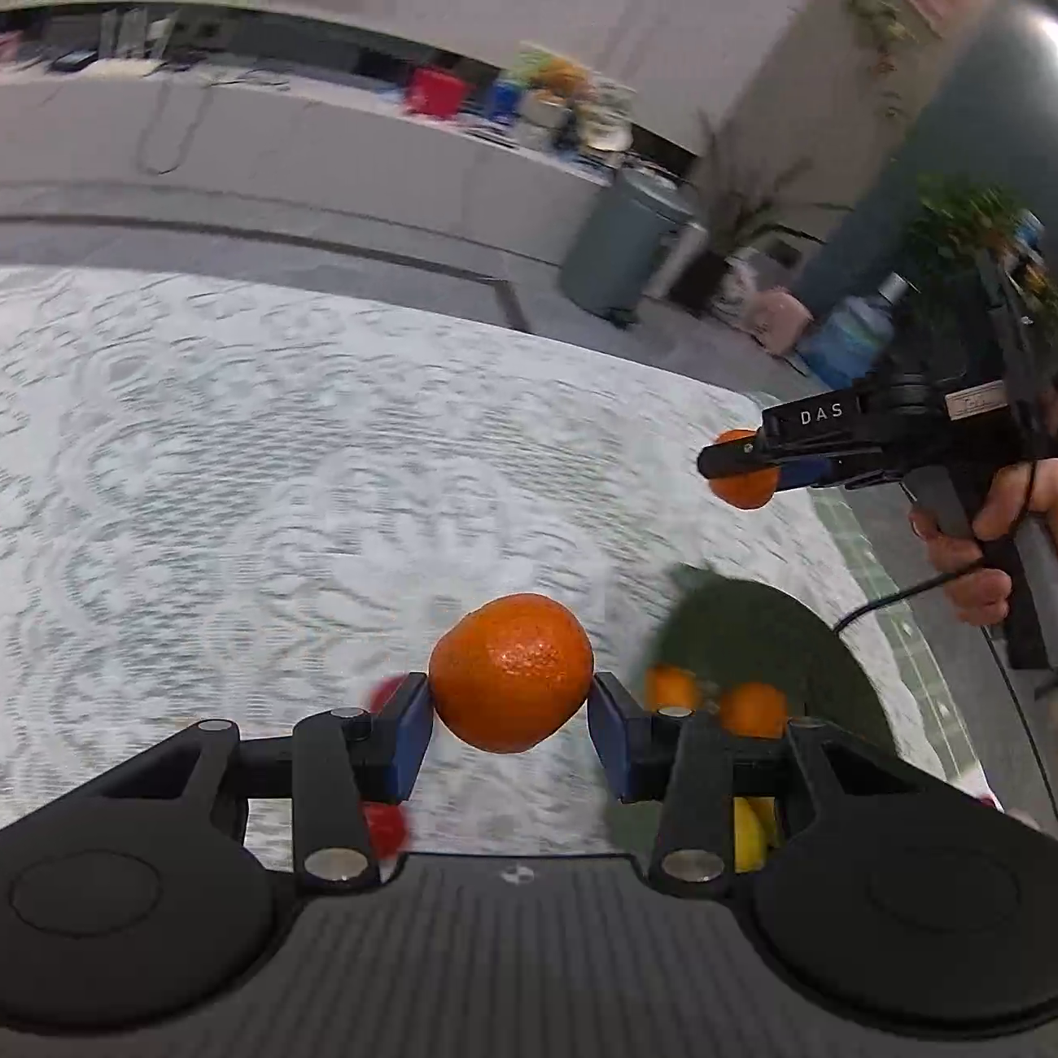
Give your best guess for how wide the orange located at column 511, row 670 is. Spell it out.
four centimetres
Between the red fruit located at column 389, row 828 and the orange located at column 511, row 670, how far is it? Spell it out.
fourteen centimetres
